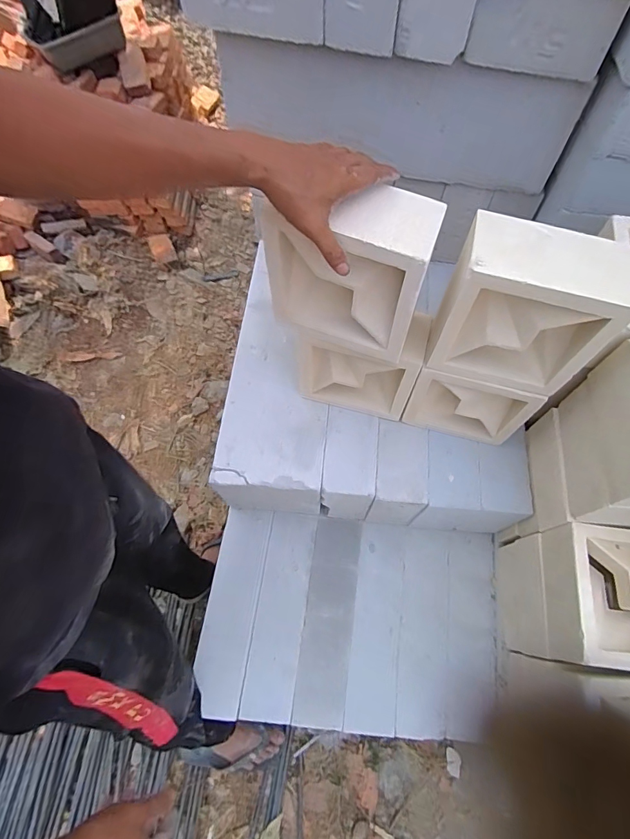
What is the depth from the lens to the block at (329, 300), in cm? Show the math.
Edge pixels: (258, 216), (444, 216)
True size across the line of sight ≈ 24.6 cm
Size in the image = 444 - 258 = 186 px
Focal length ≈ 420 px
Distance from the camera = focal length · true size / size in the image = 420 · 24.6 / 186 = 55.5 cm
